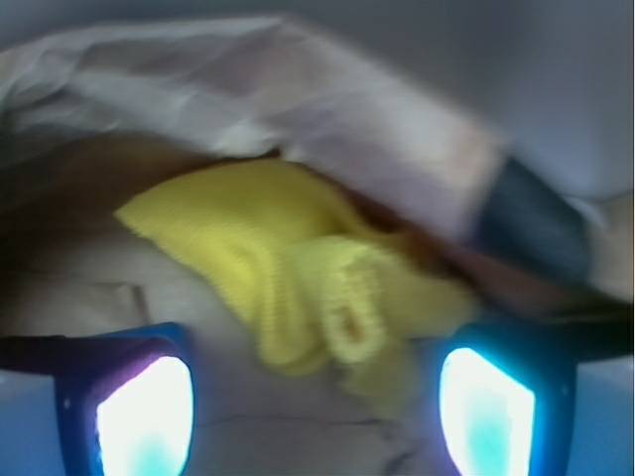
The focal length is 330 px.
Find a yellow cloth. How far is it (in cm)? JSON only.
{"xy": [324, 288], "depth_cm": 8.3}
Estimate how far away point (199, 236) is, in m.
0.12
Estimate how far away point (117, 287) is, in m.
0.13
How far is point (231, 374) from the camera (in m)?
0.14
